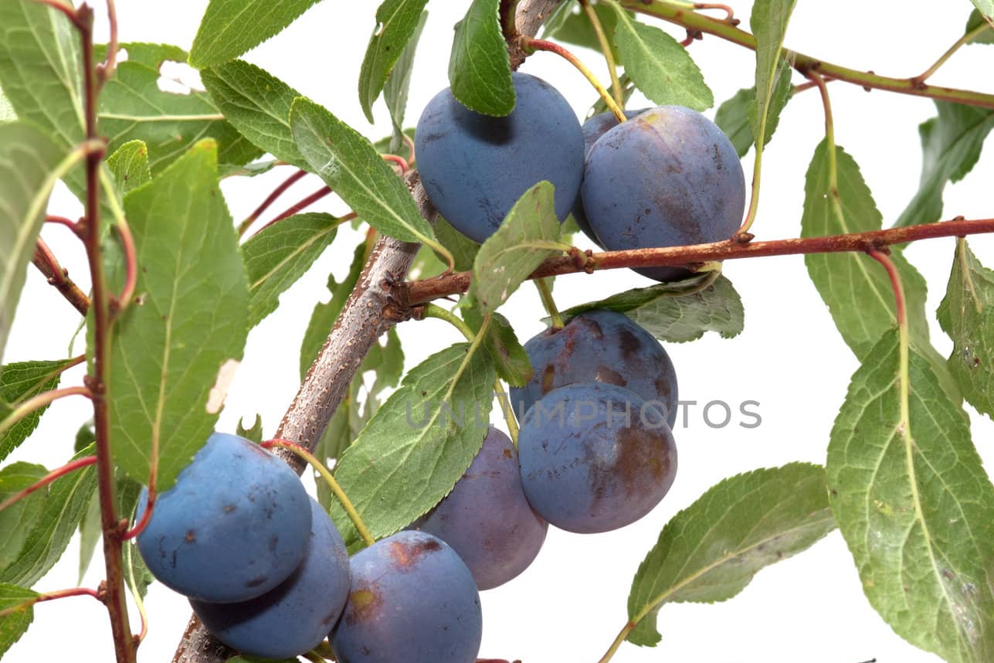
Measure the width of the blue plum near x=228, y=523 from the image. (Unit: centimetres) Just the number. 2.8
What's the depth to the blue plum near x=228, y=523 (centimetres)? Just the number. 29.2
